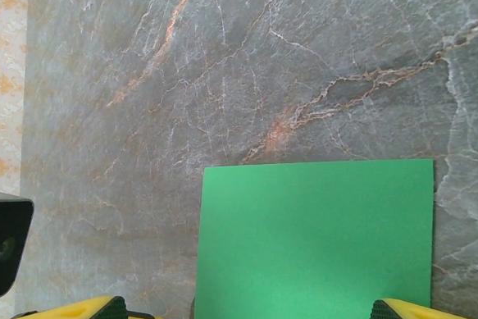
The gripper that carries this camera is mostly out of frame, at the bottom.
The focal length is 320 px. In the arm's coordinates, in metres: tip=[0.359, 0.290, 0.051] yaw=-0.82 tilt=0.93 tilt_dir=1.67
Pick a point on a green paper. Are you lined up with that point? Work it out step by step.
Green paper: at (318, 260)
Where the gripper would land if lowered straight down: (306, 294)
Offset right in the image ≈ 0.005 m
Offset up in the image ≈ 0.012 m
Image right, in the arm's axes = (cos(yaw), sin(yaw)) = (cos(-0.82), sin(-0.82)) = (0.682, -0.731)
Image up, in the arm's axes = (-sin(yaw), cos(yaw)) = (0.731, 0.682)
Move = offset right * image right + offset up * image up = 0.005 * (0.682, -0.731) + 0.012 * (0.731, 0.682) = (0.012, 0.005) m
Goal = tip + move = (0.359, 0.290) + (0.012, 0.005) = (0.371, 0.295) m
Length of the move = sqrt(0.012^2 + 0.005^2) = 0.013 m
Lined up (within 0.02 m)? 0.013 < 0.02, so yes
